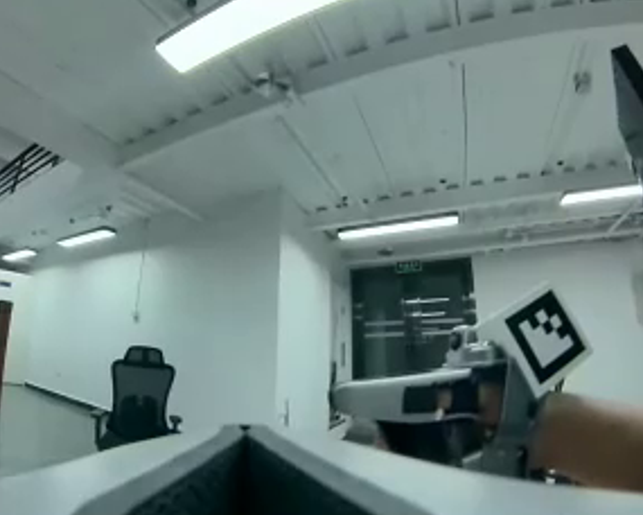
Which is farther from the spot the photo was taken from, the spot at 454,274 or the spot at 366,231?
the spot at 454,274
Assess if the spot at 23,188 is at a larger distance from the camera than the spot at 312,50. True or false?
true
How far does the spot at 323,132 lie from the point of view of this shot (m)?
2.6 meters
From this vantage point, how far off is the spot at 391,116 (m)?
2.5 meters
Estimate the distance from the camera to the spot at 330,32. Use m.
1.7 meters
